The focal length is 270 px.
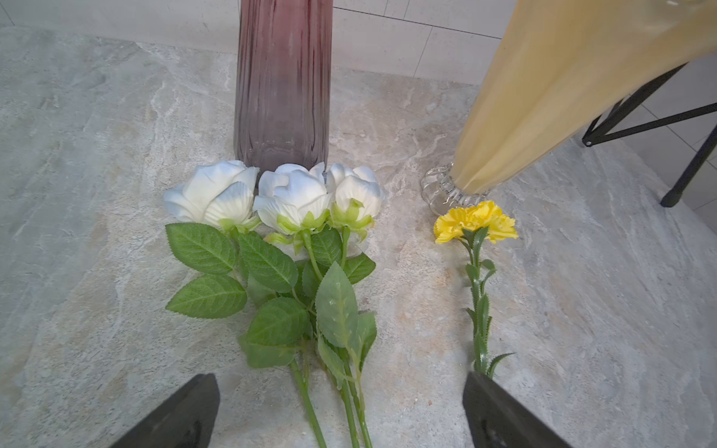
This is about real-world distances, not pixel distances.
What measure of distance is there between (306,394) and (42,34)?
1.765 ft

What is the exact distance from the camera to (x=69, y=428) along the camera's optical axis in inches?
6.05

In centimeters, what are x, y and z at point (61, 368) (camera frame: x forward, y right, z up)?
(16.7, -20.3, -9.2)

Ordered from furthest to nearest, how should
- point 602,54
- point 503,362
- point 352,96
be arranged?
point 352,96
point 503,362
point 602,54

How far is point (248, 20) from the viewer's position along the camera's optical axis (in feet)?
0.625

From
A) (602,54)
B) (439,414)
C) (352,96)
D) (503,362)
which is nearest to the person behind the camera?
(602,54)

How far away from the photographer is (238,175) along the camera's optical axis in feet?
0.723

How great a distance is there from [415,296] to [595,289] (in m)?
0.234

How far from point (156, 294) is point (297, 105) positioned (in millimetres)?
187

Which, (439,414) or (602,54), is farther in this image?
(439,414)

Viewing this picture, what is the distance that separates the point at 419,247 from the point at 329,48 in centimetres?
19.9

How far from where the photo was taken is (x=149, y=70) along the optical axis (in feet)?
1.130

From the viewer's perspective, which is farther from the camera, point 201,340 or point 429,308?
point 429,308

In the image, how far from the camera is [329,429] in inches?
7.51

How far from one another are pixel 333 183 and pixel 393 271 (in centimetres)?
10.3

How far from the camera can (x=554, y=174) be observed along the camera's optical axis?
441mm

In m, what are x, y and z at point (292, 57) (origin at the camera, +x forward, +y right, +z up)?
(0.201, -0.050, 0.117)

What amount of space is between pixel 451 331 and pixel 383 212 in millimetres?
134

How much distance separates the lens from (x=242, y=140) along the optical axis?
0.255 metres

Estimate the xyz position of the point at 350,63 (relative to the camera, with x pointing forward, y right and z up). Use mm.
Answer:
(479, -16, 267)

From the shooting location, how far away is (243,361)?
19.9 cm

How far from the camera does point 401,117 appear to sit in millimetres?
426

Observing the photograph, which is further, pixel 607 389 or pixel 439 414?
pixel 607 389
